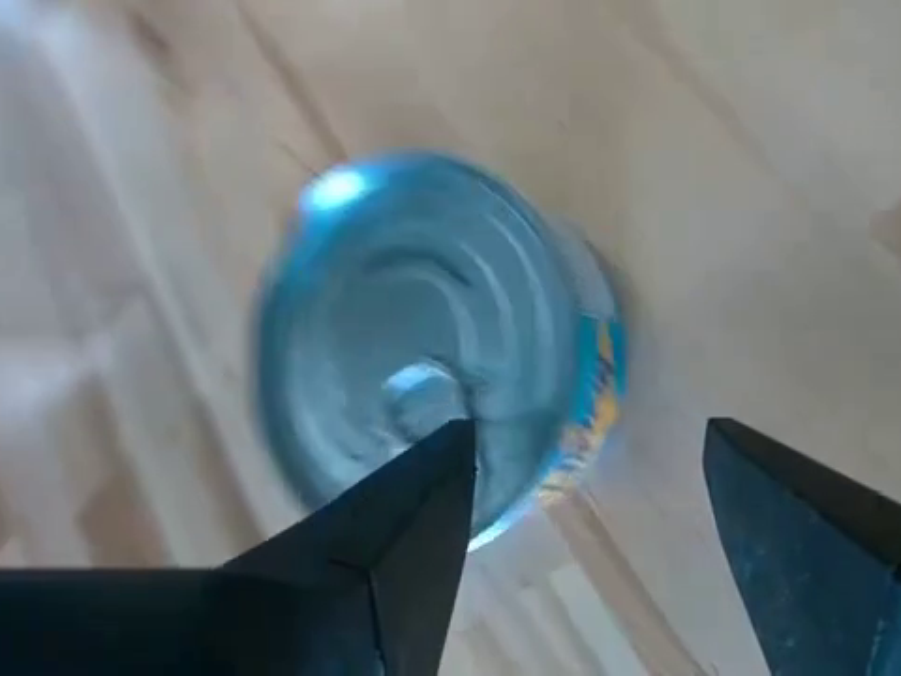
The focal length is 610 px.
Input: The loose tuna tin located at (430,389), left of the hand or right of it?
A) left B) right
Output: A
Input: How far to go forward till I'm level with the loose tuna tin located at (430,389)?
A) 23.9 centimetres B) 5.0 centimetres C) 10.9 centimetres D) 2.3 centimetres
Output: D
